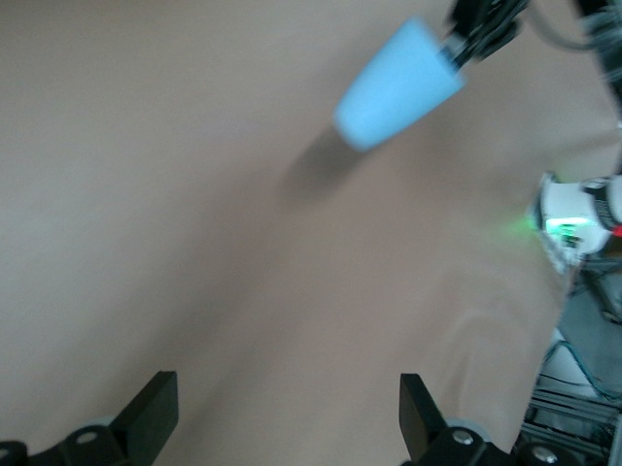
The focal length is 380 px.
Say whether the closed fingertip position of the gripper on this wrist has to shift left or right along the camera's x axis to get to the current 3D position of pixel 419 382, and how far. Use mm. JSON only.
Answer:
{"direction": "right", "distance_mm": 49}

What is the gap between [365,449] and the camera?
0.581 meters

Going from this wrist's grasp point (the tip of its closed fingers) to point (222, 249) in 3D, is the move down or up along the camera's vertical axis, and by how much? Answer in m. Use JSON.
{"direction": "up", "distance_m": 0.046}

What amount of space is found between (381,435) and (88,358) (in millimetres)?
445

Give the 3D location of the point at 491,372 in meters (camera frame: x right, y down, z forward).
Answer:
(0.367, 0.280, 0.774)

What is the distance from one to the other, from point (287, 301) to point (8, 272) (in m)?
0.317

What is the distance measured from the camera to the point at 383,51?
41.2 cm

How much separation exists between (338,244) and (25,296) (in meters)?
0.398

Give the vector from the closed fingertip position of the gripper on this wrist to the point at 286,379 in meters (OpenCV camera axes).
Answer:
(-0.028, 0.135, 0.357)

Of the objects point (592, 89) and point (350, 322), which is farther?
point (592, 89)

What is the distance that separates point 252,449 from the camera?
0.484m

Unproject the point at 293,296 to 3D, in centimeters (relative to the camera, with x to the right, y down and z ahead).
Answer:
(-3.0, 8.5, 54.0)

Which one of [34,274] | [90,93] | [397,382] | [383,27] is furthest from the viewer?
[383,27]

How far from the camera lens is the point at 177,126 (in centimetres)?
47.5

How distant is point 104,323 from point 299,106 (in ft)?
1.317

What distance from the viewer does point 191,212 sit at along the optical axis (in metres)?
0.474

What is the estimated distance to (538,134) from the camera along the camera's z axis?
0.989 metres

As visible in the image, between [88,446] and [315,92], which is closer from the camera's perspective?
[88,446]

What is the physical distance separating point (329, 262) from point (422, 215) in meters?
0.233

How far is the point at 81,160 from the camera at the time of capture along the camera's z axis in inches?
16.30

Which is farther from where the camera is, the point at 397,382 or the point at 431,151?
the point at 431,151

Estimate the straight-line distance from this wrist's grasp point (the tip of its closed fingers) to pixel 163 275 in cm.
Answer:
33.1

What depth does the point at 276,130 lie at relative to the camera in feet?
1.816

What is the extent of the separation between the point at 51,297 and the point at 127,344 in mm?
91

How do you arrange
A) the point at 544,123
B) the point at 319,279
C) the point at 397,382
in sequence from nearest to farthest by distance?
the point at 319,279 < the point at 397,382 < the point at 544,123

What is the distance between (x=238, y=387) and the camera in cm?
48.3

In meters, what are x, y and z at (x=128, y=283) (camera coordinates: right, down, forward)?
(-0.211, 0.053, 0.427)
